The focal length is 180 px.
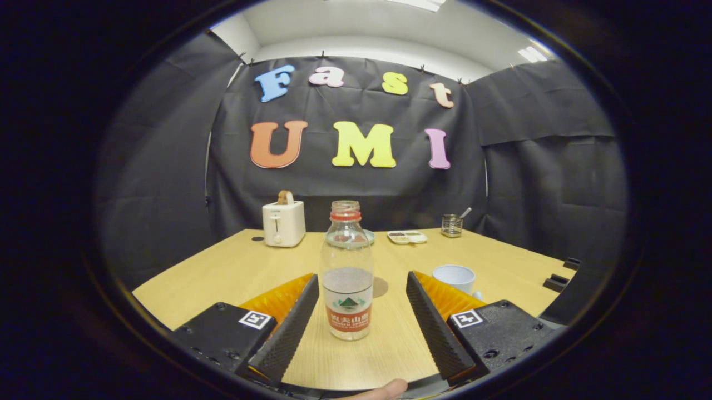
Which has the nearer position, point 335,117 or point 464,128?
point 335,117

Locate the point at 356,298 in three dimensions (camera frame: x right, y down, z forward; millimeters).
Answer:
(-5, 107, 164)

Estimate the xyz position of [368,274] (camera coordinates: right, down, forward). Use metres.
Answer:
(0.007, 0.077, 0.170)

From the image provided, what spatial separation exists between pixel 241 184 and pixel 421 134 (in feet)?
3.547

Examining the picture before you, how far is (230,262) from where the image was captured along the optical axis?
0.385 m

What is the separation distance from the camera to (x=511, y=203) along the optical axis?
3.011ft

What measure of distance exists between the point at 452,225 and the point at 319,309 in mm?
720

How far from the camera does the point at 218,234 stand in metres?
0.761

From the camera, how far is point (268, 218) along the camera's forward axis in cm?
55.2

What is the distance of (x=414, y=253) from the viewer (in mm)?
565

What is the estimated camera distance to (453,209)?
107.6 cm

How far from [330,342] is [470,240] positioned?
0.730 m

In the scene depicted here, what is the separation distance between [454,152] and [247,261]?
1.289 meters

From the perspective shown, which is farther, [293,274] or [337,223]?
[293,274]

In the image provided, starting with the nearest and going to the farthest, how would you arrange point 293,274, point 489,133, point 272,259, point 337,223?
1. point 337,223
2. point 293,274
3. point 272,259
4. point 489,133

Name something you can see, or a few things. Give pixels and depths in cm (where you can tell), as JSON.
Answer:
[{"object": "wooden table", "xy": [233, 272], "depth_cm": 33.5}, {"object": "round brown coaster", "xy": [380, 287], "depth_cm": 34.6}, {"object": "white toaster", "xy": [283, 223], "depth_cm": 56.4}, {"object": "clear plastic bottle", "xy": [347, 278]}, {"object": "greenish plate", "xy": [369, 236]}, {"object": "small white tray", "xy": [407, 237], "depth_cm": 72.1}]

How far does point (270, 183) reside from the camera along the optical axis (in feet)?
2.669

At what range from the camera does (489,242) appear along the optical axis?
63.8 centimetres
